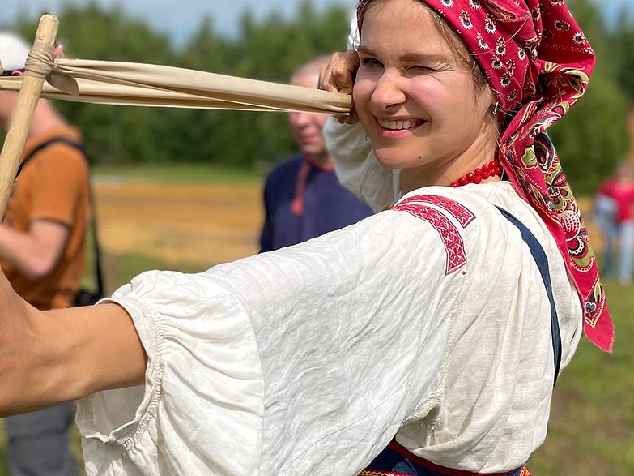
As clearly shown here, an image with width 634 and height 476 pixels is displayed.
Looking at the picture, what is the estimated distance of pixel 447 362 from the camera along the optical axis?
1.45m

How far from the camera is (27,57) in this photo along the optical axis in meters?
1.15

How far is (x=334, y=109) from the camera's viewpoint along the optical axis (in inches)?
66.9

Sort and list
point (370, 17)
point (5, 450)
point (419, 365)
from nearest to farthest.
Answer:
point (419, 365), point (370, 17), point (5, 450)

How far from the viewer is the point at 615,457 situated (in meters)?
5.16

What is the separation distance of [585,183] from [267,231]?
93.2 ft

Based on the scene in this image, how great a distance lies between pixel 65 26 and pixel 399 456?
198ft

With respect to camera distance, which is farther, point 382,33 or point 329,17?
point 329,17

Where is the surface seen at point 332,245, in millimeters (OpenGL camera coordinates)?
(21, -10, -1212)

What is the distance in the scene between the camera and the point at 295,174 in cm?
372

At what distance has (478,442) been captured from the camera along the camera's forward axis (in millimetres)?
1535

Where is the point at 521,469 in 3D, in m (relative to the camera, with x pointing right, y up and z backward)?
(0.40, -0.46, -1.76)

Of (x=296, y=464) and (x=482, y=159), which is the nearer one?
(x=296, y=464)

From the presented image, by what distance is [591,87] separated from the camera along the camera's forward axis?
29.2 metres

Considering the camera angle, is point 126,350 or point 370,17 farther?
point 370,17

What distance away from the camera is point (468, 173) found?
5.41 ft

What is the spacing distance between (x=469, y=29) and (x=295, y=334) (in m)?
0.66

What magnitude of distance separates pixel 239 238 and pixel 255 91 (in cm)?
1575

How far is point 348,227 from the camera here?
1.30 m

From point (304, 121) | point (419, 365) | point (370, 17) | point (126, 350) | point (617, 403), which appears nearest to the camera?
point (126, 350)

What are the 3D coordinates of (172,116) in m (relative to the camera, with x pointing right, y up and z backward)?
(-8.56, 7.18, -51.63)

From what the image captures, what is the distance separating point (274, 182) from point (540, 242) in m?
2.28

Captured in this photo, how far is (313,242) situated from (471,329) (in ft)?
1.16
